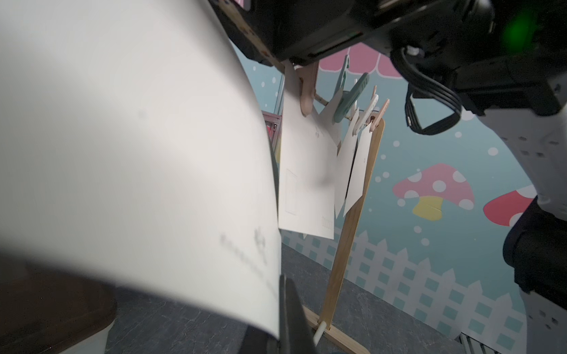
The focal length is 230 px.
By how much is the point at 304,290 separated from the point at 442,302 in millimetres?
406

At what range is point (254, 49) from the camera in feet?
0.378

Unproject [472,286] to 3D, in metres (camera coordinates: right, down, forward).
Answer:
(0.519, 0.281, 0.661)

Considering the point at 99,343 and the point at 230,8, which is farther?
the point at 99,343

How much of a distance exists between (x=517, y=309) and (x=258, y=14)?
887mm

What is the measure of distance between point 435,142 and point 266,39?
715mm

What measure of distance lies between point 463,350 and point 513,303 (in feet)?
0.561

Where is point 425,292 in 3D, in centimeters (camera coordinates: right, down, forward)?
(42.5, 32.2, 71.8)

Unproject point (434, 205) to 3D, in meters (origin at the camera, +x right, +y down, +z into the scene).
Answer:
(0.440, 0.077, 0.685)

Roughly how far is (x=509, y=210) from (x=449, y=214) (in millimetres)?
127

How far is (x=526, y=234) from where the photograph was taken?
30.1cm

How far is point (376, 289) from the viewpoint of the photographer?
0.786 m

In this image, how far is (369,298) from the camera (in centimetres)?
71.6

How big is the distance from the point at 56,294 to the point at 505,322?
93.5 centimetres

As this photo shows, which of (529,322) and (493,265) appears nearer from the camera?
(529,322)

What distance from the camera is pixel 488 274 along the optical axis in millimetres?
641

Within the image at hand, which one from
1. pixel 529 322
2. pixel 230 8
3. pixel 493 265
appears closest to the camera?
pixel 230 8

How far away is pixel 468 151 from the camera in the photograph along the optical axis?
63.4cm

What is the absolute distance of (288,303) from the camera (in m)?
0.080

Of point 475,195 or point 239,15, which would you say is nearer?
point 239,15

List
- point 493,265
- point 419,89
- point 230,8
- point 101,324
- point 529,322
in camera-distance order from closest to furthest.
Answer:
point 230,8
point 419,89
point 101,324
point 529,322
point 493,265

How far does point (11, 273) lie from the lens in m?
0.210

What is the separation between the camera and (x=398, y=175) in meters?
0.724
